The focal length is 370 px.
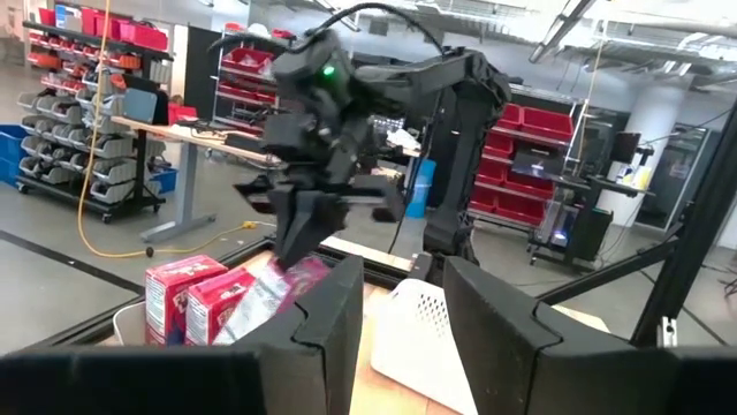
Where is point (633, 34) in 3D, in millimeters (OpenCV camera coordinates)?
(2778, -1871, 3903)

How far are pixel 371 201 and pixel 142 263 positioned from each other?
2.44m

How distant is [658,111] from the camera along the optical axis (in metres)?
4.28

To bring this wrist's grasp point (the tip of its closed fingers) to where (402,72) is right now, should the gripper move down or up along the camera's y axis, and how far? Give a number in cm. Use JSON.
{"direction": "up", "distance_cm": 18.3}

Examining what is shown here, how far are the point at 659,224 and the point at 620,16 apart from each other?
90.61 inches

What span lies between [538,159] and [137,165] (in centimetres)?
378.8

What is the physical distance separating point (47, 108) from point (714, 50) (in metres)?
6.02

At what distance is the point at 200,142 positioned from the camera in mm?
2267

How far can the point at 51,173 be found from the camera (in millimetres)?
2755

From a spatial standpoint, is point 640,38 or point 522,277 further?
point 640,38

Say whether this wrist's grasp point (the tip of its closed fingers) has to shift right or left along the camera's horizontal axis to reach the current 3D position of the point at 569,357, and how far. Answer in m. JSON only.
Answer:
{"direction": "right", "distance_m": 0.018}

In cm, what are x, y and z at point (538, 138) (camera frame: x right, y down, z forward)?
(176.9, -76.3, 393.7)

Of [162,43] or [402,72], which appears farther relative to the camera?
[162,43]

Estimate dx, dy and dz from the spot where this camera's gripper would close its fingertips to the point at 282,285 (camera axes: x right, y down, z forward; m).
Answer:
(-0.088, 0.046, 0.219)

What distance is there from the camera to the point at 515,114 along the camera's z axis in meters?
4.02

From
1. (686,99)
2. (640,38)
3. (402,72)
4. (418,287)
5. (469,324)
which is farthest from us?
(686,99)

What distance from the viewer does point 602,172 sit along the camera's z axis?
380.9cm

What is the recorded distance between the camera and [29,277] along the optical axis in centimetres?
192.0

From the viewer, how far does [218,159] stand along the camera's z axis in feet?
16.12

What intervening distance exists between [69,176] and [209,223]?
3.336 feet

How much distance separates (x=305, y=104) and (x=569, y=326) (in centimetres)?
35.0

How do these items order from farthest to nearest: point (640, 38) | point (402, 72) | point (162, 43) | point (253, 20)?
1. point (253, 20)
2. point (640, 38)
3. point (162, 43)
4. point (402, 72)

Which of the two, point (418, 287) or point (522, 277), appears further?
point (522, 277)

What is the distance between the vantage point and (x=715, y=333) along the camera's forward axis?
2891 millimetres

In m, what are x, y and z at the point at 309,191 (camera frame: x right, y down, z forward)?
(-0.059, -0.018, 0.357)

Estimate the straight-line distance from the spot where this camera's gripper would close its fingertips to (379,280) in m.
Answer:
0.65

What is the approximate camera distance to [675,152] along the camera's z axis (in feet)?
13.50
